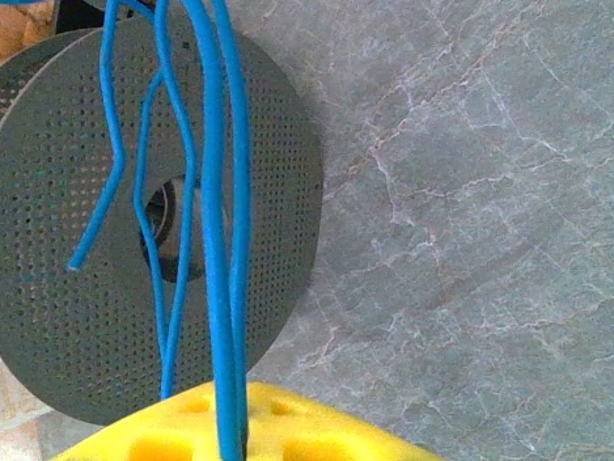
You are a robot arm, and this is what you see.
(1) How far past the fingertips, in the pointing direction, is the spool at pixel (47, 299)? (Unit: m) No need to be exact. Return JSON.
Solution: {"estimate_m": 0.11}
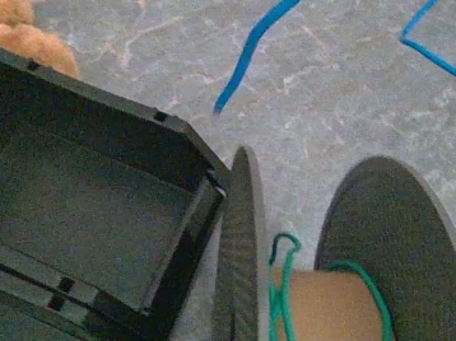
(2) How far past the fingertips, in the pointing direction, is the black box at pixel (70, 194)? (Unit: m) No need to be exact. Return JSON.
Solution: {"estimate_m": 0.24}
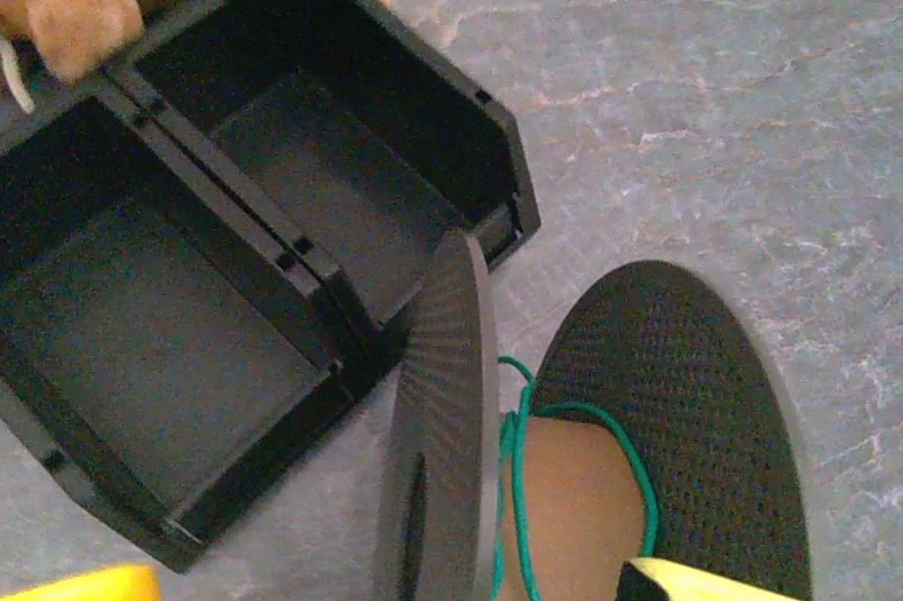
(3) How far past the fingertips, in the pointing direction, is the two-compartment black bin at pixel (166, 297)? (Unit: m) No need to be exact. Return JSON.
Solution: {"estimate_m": 0.23}
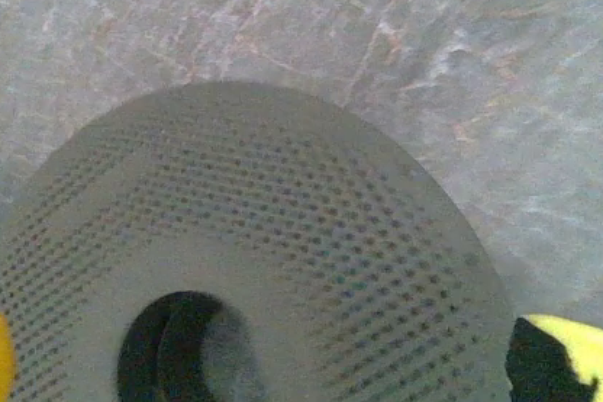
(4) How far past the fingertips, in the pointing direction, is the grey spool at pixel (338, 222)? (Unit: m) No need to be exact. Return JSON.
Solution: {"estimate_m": 0.08}
